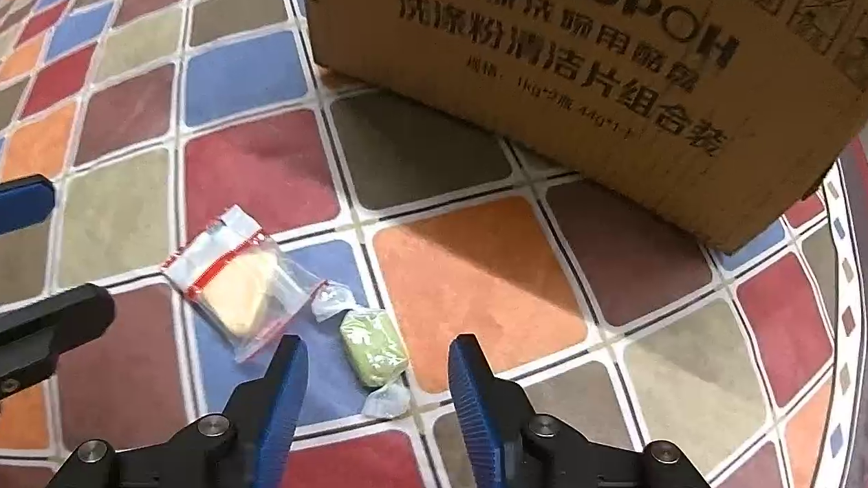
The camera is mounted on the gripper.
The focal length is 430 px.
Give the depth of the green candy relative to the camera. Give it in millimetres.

Approx. 134 mm

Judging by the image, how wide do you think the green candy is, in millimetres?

Approx. 18 mm

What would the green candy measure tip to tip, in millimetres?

Approx. 27 mm

